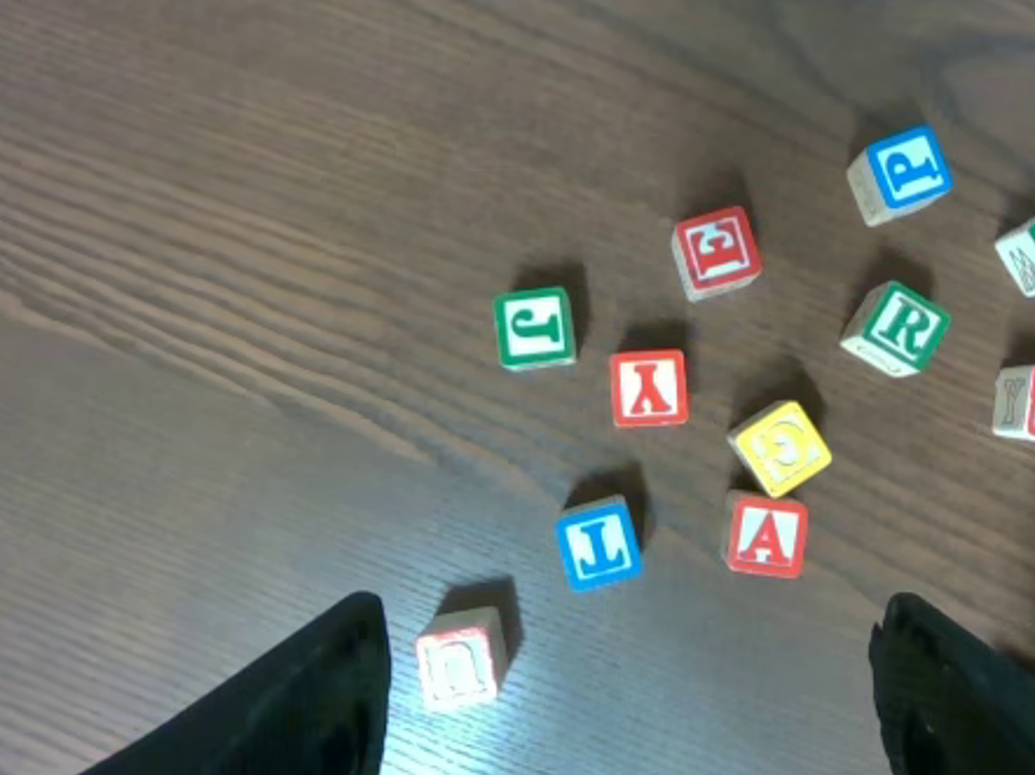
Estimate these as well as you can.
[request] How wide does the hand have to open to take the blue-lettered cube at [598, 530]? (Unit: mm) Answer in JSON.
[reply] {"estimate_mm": 31}
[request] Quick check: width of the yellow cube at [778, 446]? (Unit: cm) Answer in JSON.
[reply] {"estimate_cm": 3.2}
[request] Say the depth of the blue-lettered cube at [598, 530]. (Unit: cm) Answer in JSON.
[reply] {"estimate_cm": 30.9}
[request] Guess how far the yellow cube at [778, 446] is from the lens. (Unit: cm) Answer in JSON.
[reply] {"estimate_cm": 31.2}
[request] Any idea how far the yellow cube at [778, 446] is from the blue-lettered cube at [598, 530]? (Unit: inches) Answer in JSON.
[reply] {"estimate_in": 3.2}
